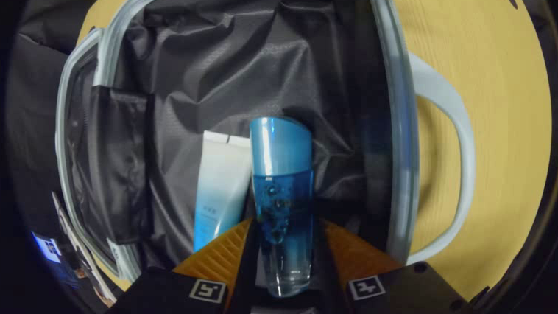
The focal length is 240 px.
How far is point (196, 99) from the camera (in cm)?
20.8
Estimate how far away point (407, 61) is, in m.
0.097
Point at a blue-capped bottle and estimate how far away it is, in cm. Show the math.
Position in the image: (282, 162)
Edge pixels: (256, 208), (312, 205)
Span in the image = √((312 − 256)² + (208 − 205)²) = 56 px
Actual span ≈ 3.3 cm
Depth = focal length × actual span ÷ span in the image = 240 × 3.3 ÷ 56 = 14.1 cm
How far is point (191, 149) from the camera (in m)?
0.213
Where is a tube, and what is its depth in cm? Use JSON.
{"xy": [233, 147], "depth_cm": 18.9}
